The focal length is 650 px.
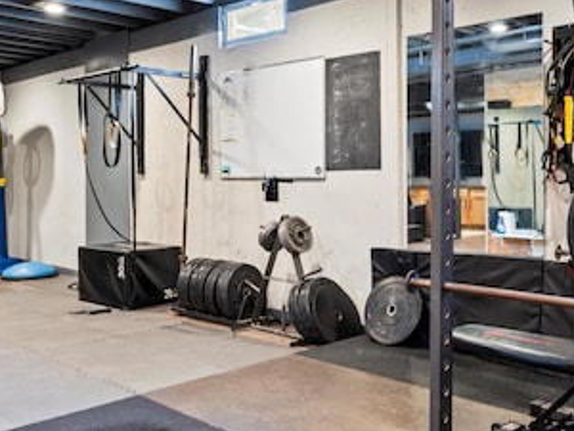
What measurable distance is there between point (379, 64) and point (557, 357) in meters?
3.02

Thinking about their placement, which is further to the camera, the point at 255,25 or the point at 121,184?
the point at 121,184

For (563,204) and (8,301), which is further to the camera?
(8,301)

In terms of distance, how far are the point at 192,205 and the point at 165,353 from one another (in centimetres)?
226

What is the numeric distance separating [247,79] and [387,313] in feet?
8.38

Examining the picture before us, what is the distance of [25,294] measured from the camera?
709 centimetres

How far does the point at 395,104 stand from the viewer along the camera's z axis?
4812 mm

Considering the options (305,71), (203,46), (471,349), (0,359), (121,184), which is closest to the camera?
(471,349)

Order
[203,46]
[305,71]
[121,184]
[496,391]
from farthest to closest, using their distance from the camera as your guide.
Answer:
1. [121,184]
2. [203,46]
3. [305,71]
4. [496,391]

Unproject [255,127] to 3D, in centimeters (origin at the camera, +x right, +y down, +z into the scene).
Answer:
(-29, -81, 585)

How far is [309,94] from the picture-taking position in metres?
5.38

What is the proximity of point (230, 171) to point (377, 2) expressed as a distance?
2101 millimetres

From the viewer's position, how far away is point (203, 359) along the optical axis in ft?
14.6

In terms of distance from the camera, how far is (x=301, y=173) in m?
5.50

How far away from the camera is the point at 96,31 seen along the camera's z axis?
7.41m

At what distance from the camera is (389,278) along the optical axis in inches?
184

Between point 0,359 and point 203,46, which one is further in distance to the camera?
point 203,46

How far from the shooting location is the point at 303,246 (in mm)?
5289

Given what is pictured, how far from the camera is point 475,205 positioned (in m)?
4.79

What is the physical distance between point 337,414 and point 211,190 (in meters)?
3.43

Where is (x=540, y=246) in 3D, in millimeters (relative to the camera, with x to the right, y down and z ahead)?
(1653, 192, 4256)

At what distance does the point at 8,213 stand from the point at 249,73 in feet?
16.9

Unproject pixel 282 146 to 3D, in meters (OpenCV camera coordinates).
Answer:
(-0.04, -0.61, 5.62)
